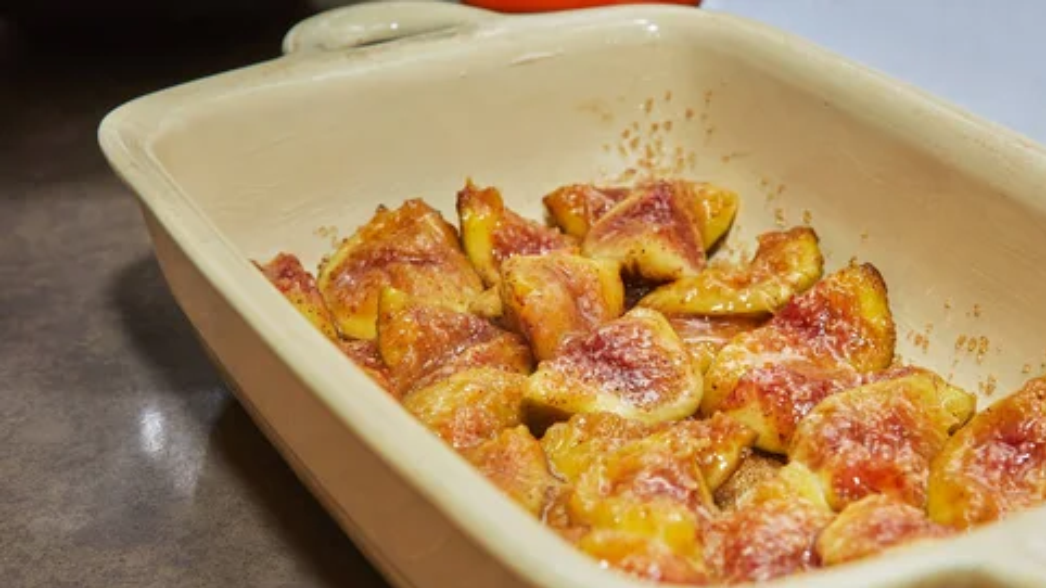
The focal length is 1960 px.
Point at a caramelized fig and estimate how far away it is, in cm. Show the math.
Pixel: (804, 354)
Edges: (704, 411), (884, 291)
Span in the image = sqrt((884 - 704)^2 + (411 - 291)^2) = 216 px
True span ≈ 5.5 cm
Distance from the camera = focal length * true span / span in the image = 1960 * 5.5 / 216 = 49.9 cm
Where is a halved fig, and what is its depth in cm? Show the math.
Pixel: (882, 435)
Edges: (810, 467), (968, 393)
Span in the image = sqrt((968 - 810)^2 + (467 - 393)^2) = 174 px
True span ≈ 4.1 cm
Distance from the camera = focal length * true span / span in the image = 1960 * 4.1 / 174 = 46.2 cm
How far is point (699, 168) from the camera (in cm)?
58.2
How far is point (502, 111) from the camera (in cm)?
56.8
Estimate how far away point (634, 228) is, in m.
0.531
